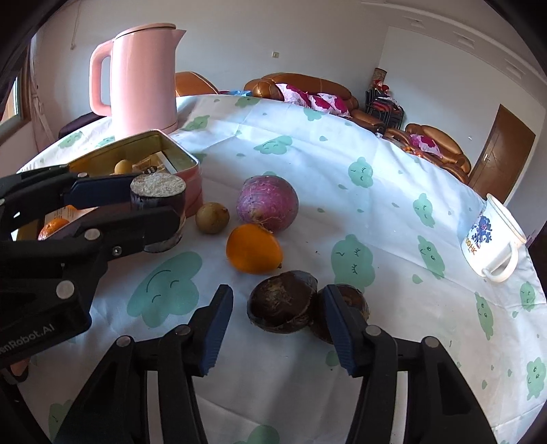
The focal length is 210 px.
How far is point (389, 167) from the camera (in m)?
0.30
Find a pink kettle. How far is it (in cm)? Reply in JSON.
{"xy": [152, 99], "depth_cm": 26.1}
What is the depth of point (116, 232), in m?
0.07
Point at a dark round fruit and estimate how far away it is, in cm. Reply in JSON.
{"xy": [352, 296], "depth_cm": 12.3}
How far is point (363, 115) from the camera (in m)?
2.77
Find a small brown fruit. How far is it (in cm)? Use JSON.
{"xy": [213, 216], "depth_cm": 16.3}
